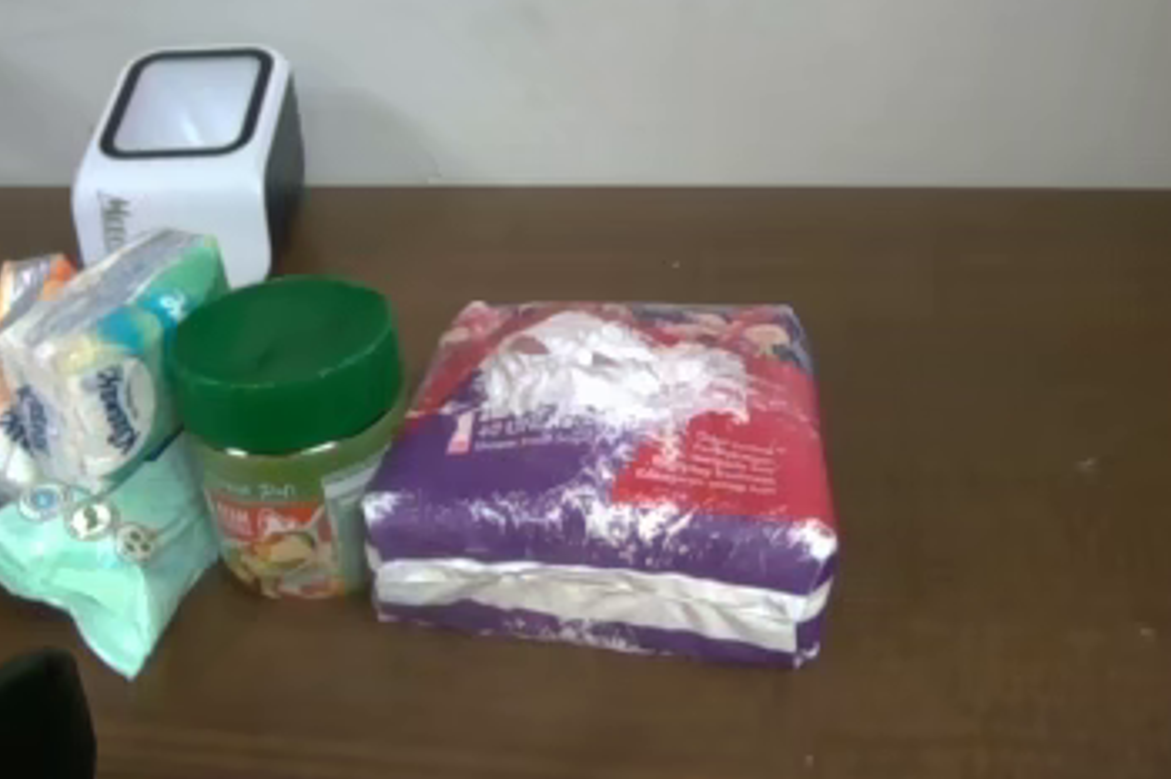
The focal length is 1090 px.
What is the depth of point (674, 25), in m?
0.59
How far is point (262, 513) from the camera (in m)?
0.32
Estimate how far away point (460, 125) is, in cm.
62.4
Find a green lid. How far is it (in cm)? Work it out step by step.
Pixel: (286, 359)
Endpoints: (174, 393), (394, 338)
Size in pixels = √((394 − 174)² + (393 − 338)²) = 227 px
Physical size ≈ 6.3 cm
Distance from the camera = focal length × physical size ÷ size in pixels = 1090 × 6.3 ÷ 227 = 30.3 cm
